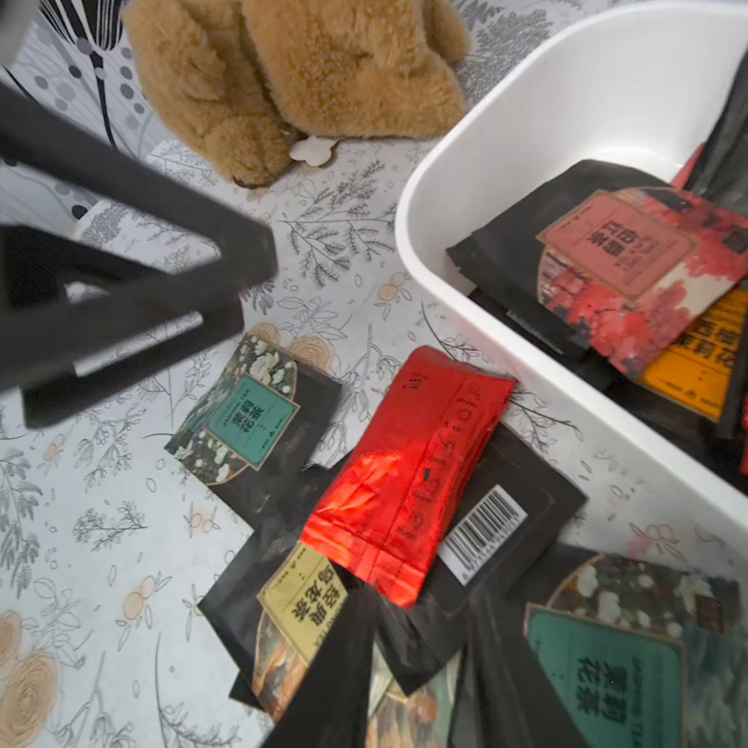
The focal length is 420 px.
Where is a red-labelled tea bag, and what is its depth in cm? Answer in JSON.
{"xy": [379, 520], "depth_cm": 16.4}
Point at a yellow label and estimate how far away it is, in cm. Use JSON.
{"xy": [687, 375], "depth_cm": 14.8}
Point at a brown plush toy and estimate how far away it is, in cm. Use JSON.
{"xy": [346, 63], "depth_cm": 26.9}
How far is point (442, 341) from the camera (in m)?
0.221
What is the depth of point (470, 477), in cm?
17.4
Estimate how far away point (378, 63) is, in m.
0.253
